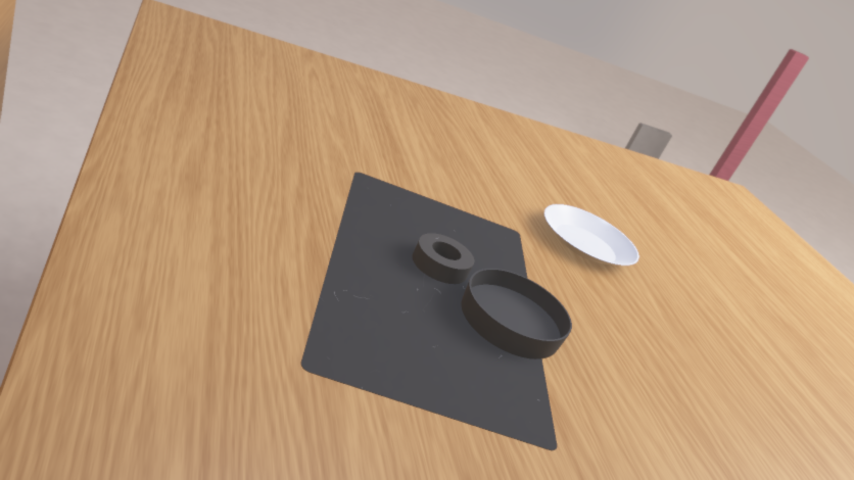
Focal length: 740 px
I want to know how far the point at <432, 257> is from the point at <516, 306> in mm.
approx. 97 millimetres
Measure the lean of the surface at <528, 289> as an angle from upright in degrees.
approx. 4 degrees
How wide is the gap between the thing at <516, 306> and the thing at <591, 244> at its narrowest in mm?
approx. 153 millimetres
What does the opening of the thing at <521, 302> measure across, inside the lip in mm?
approx. 104 millimetres
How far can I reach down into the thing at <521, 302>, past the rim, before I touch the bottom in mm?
approx. 18 millimetres
